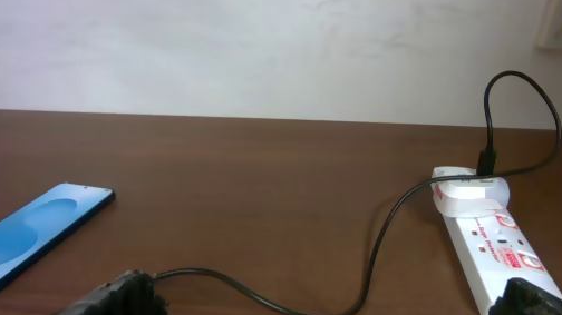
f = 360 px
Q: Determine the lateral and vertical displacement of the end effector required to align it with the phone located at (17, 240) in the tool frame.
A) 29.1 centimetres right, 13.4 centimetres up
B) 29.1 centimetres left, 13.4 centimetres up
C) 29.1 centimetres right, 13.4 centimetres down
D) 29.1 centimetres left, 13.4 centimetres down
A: D
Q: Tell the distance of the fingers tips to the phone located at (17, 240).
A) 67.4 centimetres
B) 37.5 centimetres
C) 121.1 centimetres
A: B
